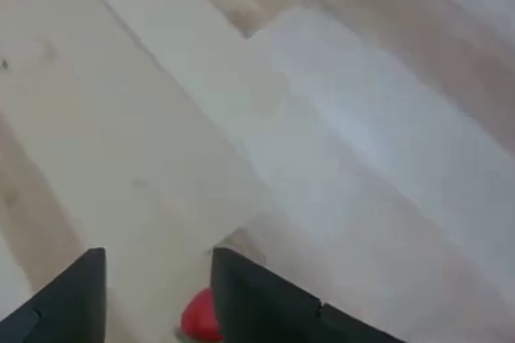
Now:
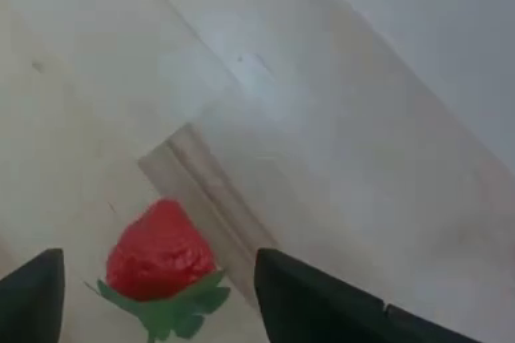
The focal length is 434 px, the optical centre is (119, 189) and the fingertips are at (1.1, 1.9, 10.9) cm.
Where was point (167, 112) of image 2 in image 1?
[227, 219]
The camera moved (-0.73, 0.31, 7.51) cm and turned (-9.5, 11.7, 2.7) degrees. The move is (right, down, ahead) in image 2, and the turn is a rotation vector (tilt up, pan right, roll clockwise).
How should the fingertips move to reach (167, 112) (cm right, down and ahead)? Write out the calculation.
Match in image 1: (227, 219)
Lens distortion: small
With the camera's turn undone = (227, 219) rotated by (9.5, -11.7, -2.7) degrees = (136, 144)
Parallax in y = 144 - 112 = 32 px
Pixels from centre = 144 - 189 = -45 px
Depth = (focal length · move down - pixels from centre · move ahead) / parallax = (434 · 0.31 - (-45) · 7.51) / 32 = (134.54 - (-337.95)) / 32 = 472.49 / 32 = 14.8 cm
Right of the camera = (x - centre x) · depth / focal length = (167 - 119) · 14.8 / 434 = 1.6 cm
Down from the camera = (y - centre y) · depth / focal length = (112 - 189) · 14.8 / 434 = -2.6 cm
Offset = (right, down, depth) - fingertips = (1.6, -2.6, 14.8) - (1.1, 1.9, 10.9) = (0.5, -4.5, 3.9) cm
Between the fingers? no
